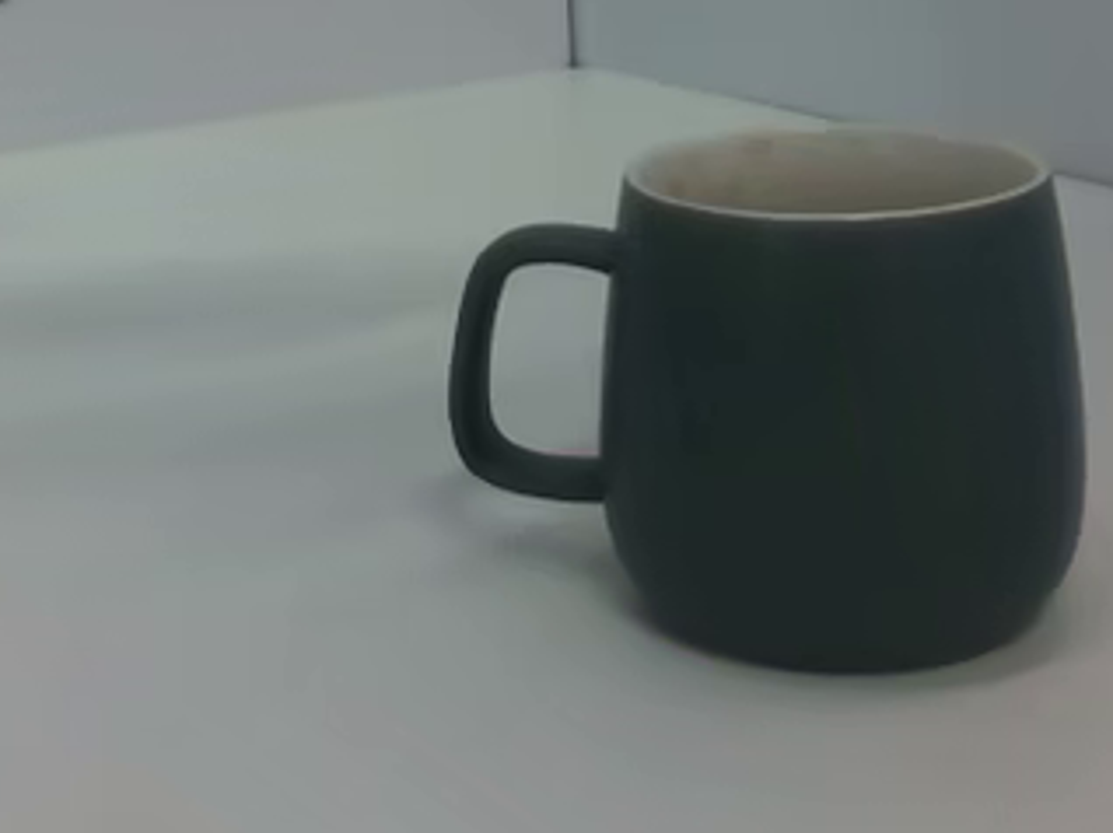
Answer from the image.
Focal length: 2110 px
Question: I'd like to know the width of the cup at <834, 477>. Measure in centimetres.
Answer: 12.8cm

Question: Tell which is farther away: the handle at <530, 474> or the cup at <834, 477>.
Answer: the handle

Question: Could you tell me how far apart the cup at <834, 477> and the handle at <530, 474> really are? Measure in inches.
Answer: 3.2in

